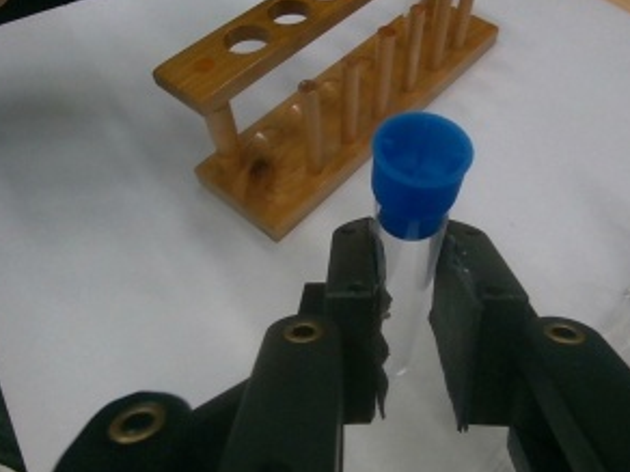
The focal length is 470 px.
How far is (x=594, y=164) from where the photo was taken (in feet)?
0.92

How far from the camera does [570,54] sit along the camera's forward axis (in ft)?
1.12

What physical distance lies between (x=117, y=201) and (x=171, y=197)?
0.03 m

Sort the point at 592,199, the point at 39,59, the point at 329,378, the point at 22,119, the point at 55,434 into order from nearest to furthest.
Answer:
the point at 329,378
the point at 55,434
the point at 592,199
the point at 22,119
the point at 39,59

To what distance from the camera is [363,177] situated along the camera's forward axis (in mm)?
288

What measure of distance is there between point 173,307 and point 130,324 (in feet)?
0.07

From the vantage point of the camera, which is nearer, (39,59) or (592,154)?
(592,154)

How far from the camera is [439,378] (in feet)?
0.71

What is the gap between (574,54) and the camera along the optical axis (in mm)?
340

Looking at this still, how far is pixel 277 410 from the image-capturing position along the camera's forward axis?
0.182 ft

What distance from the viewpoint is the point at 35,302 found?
0.843ft

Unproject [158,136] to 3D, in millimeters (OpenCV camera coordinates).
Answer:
(-102, -65, 320)

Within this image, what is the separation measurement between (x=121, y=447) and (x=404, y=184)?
4.5 cm

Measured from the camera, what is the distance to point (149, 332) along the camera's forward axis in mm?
242

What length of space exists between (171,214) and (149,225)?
0.043 feet

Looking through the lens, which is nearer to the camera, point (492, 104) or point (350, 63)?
point (350, 63)

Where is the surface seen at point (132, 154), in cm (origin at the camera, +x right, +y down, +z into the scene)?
(-11.6, -5.3, 31.3)

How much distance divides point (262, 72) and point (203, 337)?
13.2 cm

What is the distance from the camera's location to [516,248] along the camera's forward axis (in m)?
0.25

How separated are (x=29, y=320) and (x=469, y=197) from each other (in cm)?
24.7

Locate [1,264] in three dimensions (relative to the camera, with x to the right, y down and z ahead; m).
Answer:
(-0.170, 0.015, 0.272)

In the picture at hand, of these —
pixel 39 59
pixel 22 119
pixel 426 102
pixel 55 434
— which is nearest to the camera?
pixel 55 434

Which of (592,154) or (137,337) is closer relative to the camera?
(137,337)
